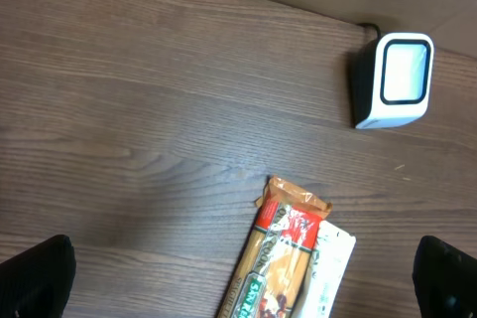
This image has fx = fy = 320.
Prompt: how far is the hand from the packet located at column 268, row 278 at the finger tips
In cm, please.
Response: 33.7 cm

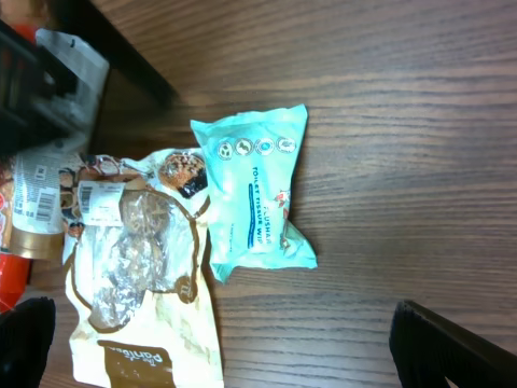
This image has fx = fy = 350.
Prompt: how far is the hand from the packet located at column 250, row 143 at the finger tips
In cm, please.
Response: 17.6 cm

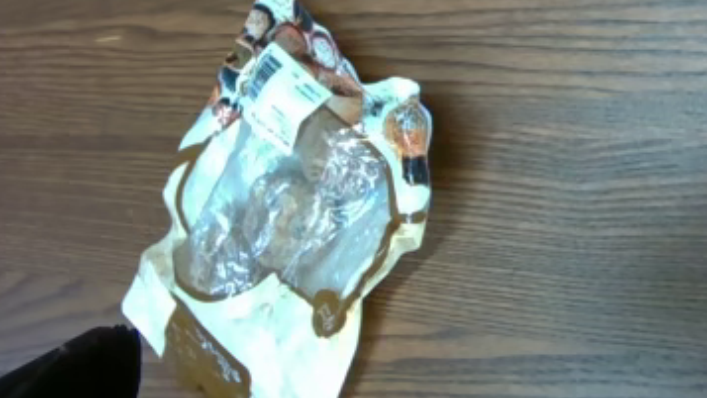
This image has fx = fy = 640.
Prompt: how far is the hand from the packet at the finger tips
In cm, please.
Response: 21.9 cm

